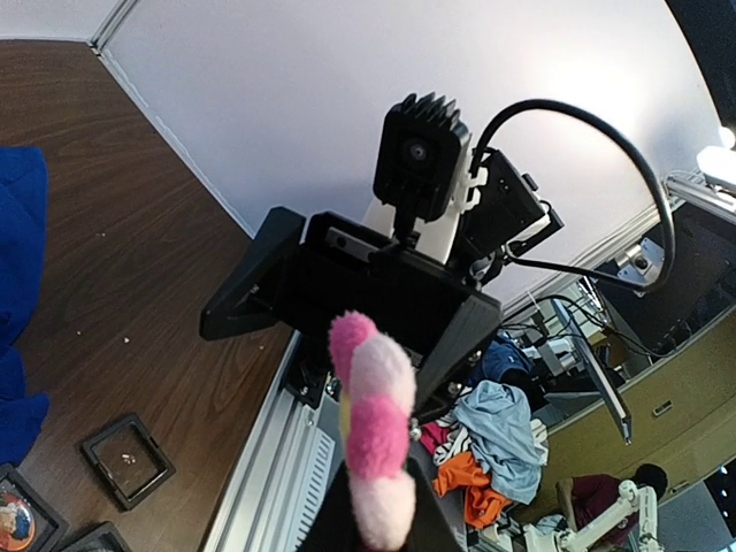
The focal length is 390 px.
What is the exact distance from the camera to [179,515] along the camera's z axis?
28.7 centimetres

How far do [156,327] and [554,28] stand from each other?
0.776 m

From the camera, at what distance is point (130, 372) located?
1.104ft

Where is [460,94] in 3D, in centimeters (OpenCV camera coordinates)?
(14.6, -32.5, 61.6)

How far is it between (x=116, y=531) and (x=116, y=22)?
867 mm

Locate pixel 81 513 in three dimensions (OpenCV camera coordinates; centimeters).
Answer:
(-23.7, 18.6, 21.2)

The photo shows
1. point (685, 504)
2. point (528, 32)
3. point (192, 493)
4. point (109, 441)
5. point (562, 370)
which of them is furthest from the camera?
point (685, 504)

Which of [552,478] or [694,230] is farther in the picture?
[552,478]

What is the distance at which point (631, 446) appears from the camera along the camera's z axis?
216.1 centimetres

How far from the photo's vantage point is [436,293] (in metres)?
0.193

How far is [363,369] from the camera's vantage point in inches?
2.81

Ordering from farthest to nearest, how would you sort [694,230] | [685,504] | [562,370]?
1. [685,504]
2. [562,370]
3. [694,230]

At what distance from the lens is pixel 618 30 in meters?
0.527

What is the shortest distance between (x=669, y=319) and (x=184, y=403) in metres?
0.806

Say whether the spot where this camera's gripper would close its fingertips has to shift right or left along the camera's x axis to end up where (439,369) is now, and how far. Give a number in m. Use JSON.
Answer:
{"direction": "right", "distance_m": 0.024}

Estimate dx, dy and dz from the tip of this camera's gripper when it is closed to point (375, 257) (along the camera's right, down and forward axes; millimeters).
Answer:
(-2, -65, 105)

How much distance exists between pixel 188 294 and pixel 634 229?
82.1 cm

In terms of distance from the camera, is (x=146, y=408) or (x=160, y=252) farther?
(x=160, y=252)

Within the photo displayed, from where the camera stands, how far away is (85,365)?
29.5 centimetres

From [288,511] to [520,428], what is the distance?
517 millimetres

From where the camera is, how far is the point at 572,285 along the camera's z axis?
2.517 ft

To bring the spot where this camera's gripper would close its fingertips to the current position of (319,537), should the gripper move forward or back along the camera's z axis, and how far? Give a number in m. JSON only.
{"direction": "back", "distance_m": 0.034}

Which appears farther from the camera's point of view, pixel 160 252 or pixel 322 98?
pixel 322 98

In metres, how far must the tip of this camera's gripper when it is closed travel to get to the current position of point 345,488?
0.022

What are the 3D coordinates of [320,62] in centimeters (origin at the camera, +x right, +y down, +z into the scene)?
(-9.9, -38.3, 60.6)

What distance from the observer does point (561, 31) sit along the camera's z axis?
0.546 meters

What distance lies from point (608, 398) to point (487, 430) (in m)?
0.269
